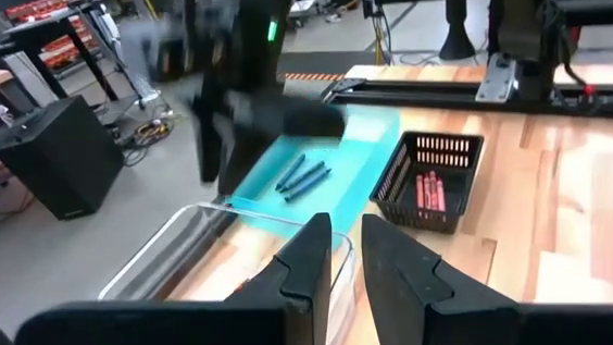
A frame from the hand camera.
the point at (x=386, y=306) depth value ... 0.08m
the point at (x=433, y=7) distance from viewpoint ... 3.53m
estimated 3D distance, the point at (x=65, y=213) to the point at (x=386, y=306) ... 2.61m
the point at (x=542, y=131)-to-point at (x=92, y=87) depth gap ... 3.20m
